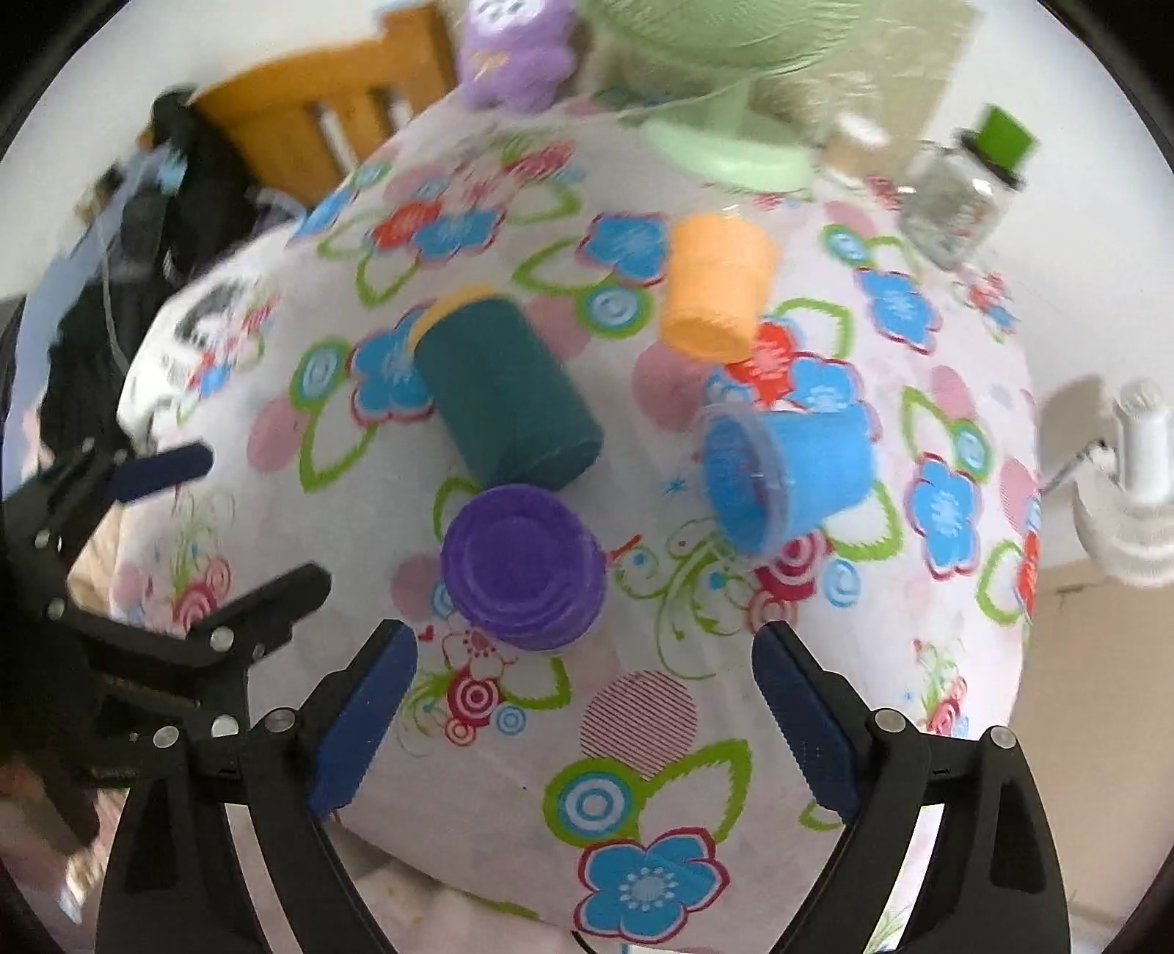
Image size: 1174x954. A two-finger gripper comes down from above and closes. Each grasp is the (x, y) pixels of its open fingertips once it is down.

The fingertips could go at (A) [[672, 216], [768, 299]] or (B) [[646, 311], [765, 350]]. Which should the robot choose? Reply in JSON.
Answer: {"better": "B", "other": "slips"}

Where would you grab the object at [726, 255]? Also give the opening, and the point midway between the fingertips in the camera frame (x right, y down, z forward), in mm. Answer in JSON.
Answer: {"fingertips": [[644, 272], [783, 318]], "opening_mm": 85, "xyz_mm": [75, -119, 232]}

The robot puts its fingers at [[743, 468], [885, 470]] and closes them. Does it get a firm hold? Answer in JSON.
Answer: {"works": false, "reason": "finger_hits_object"}

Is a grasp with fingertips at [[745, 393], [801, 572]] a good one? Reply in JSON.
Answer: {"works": true}

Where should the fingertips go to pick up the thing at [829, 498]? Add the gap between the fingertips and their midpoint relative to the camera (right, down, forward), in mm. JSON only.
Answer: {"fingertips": [[784, 398], [833, 547]], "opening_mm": 79, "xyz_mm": [110, -15, 200]}

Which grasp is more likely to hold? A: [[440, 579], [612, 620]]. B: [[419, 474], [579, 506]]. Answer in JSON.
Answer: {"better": "A", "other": "slips"}

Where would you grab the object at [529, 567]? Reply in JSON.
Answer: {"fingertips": [[470, 647], [578, 496]]}

